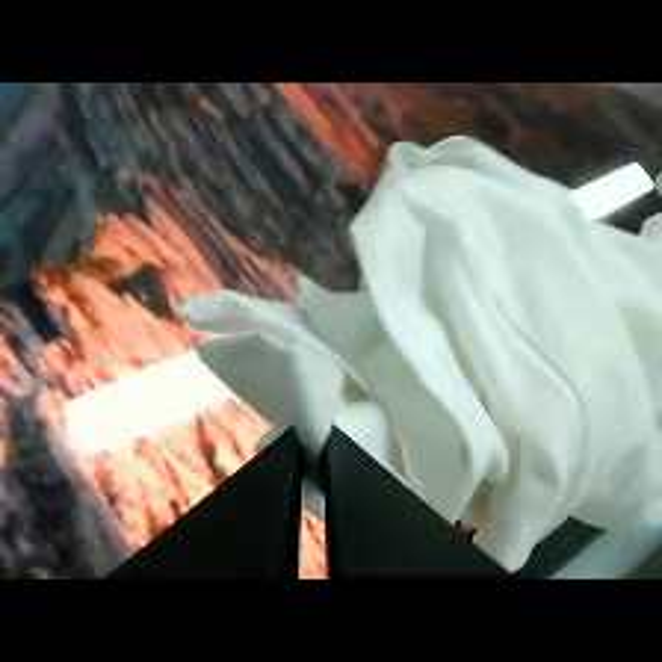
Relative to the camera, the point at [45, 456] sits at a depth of 0.503 meters.
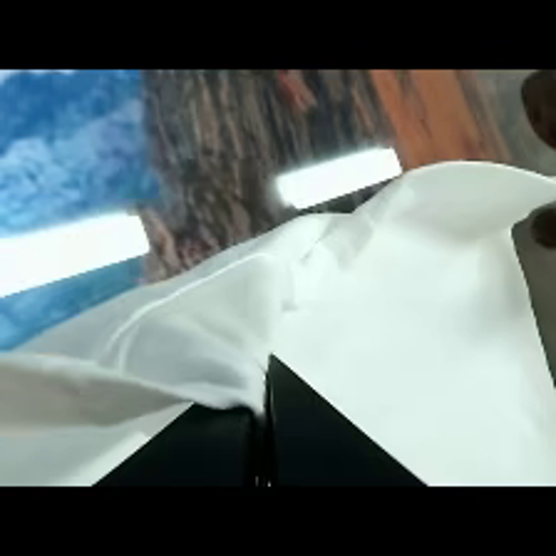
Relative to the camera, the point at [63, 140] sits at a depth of 0.334 meters.
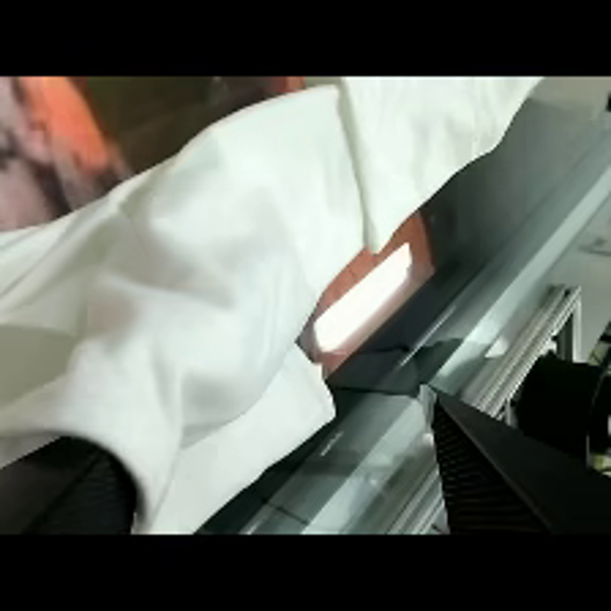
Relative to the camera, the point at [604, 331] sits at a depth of 1.007 meters.
